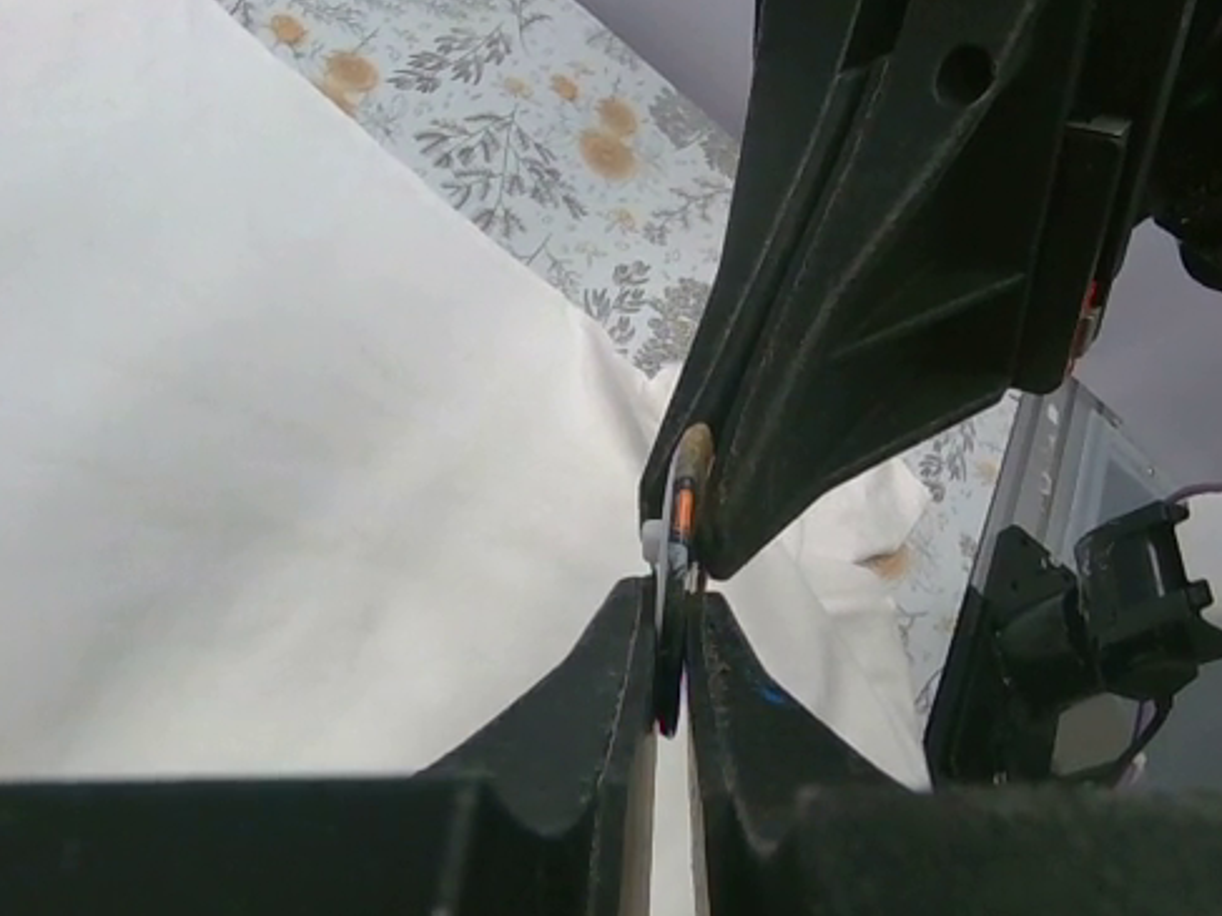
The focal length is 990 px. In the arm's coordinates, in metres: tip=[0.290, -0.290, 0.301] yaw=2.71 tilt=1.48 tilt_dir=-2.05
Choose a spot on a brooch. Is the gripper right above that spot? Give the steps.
Brooch: at (681, 535)
Spot straight below the gripper: (292, 912)
Error right in the picture ≈ -0.004 m
Error up in the picture ≈ 0.006 m
Picture right, in the arm's axes = (cos(yaw), sin(yaw)) = (cos(2.71), sin(2.71)) = (-0.908, 0.418)
Picture up, in the arm's axes = (-sin(yaw), cos(yaw)) = (-0.418, -0.908)
Move = error right * picture right + error up * picture up = -0.004 * (-0.908, 0.418) + 0.006 * (-0.418, -0.908) = (0.001, -0.007) m
Goal = tip + move = (0.290, -0.290) + (0.001, -0.007) = (0.291, -0.297) m
Length of the move = sqrt(0.001^2 + (-0.007)^2) = 0.007 m
Lined up (within 0.02 m)? 0.007 < 0.02, so yes
